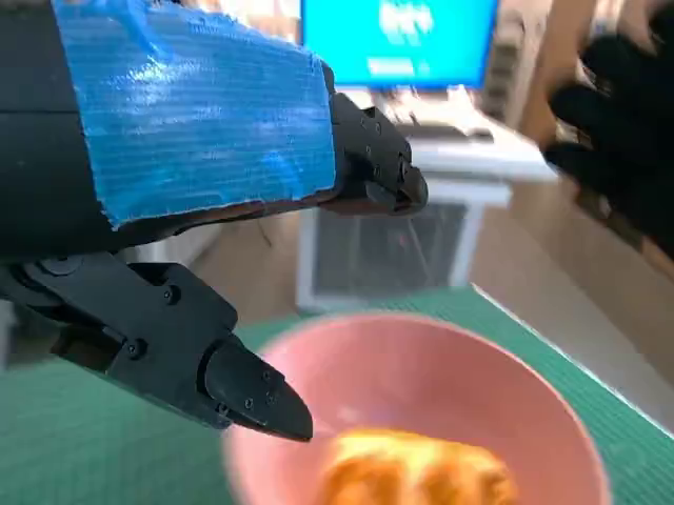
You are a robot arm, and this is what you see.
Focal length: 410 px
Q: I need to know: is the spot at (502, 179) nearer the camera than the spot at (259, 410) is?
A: no
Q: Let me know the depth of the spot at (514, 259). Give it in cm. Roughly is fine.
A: 233
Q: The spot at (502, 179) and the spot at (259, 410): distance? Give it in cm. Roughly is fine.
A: 116
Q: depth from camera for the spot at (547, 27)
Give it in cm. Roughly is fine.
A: 377
